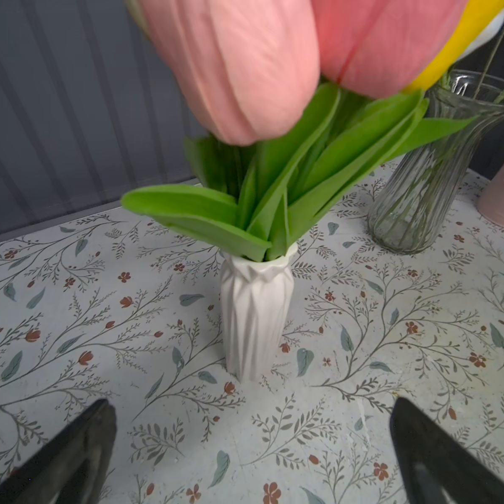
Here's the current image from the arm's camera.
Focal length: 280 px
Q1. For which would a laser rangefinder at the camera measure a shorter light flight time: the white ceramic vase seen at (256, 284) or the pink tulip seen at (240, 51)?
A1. the pink tulip

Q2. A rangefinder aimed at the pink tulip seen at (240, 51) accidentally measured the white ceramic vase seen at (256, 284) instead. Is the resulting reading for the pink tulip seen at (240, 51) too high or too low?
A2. too high

